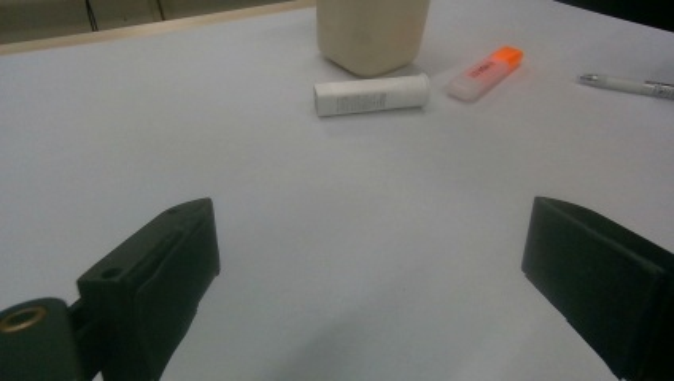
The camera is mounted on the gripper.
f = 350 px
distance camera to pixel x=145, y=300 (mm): 61
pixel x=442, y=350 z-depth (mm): 145
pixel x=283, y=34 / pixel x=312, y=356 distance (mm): 344
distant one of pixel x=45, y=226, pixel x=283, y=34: pixel x=283, y=34
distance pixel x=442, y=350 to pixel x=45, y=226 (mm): 208
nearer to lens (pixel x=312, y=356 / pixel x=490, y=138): pixel x=312, y=356
